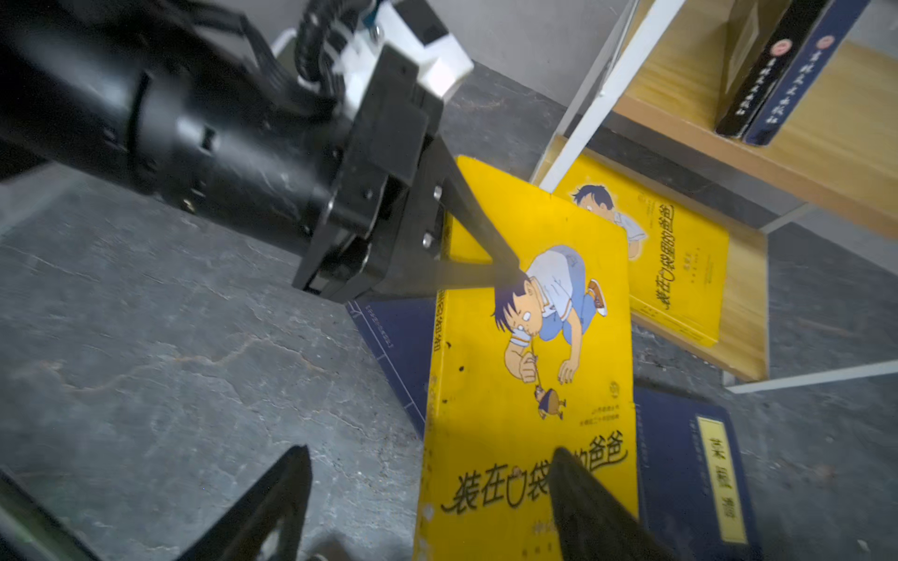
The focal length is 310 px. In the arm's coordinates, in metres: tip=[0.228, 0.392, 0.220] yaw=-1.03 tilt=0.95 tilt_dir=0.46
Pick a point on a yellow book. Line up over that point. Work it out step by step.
Yellow book: pixel (531, 363)
Spot straight below the gripper: (396, 455)
Error right in the picture ≈ 0.064 m
Error up in the picture ≈ 0.042 m
Picture right, in the arm's axes = (cos(yaw), sin(yaw)) = (cos(-1.03), sin(-1.03)) = (0.515, -0.857)
Picture up, in the arm's axes = (-sin(yaw), cos(yaw)) = (0.857, 0.515)
Move = error right × picture right + error up × picture up = 0.064 × (0.515, -0.857) + 0.042 × (0.857, 0.515) = (0.069, -0.033) m
Goal = tip + move = (0.228, 0.392) + (0.069, -0.033) = (0.297, 0.359) m
Distance to move = √(0.069² + (-0.033)²) = 0.076 m
Lined up already (within 0.02 m)? 0.076 ≥ 0.02, so no
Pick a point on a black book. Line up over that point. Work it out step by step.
Black book: pixel (768, 28)
Spot straight below the gripper: (396, 455)
Error right in the picture ≈ 0.161 m
Error up in the picture ≈ 0.171 m
Picture right, in the arm's axes = (cos(yaw), sin(yaw)) = (cos(-1.03), sin(-1.03)) = (0.515, -0.857)
Picture up, in the arm's axes = (-sin(yaw), cos(yaw)) = (0.857, 0.515)
Move = error right × picture right + error up × picture up = 0.161 × (0.515, -0.857) + 0.171 × (0.857, 0.515) = (0.229, -0.050) m
Goal = tip + move = (0.228, 0.392) + (0.229, -0.050) = (0.457, 0.342) m
Distance to move = √(0.229² + (-0.050)²) = 0.234 m
Lined up already (within 0.02 m)? 0.234 ≥ 0.02, so no
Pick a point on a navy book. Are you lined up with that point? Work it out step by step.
Navy book: pixel (697, 515)
Spot straight below the gripper: (396, 455)
Error right in the picture ≈ 0.248 m
Error up in the picture ≈ -0.042 m
Picture right, in the arm's axes = (cos(yaw), sin(yaw)) = (cos(-1.03), sin(-1.03)) = (0.515, -0.857)
Picture up, in the arm's axes = (-sin(yaw), cos(yaw)) = (0.857, 0.515)
Move = error right × picture right + error up × picture up = 0.248 × (0.515, -0.857) + (-0.042) × (0.857, 0.515) = (0.092, -0.234) m
Goal = tip + move = (0.228, 0.392) + (0.092, -0.234) = (0.320, 0.158) m
Distance to move = √(0.092² + (-0.234)²) = 0.251 m
Lined up (within 0.02 m)? 0.251 ≥ 0.02, so no
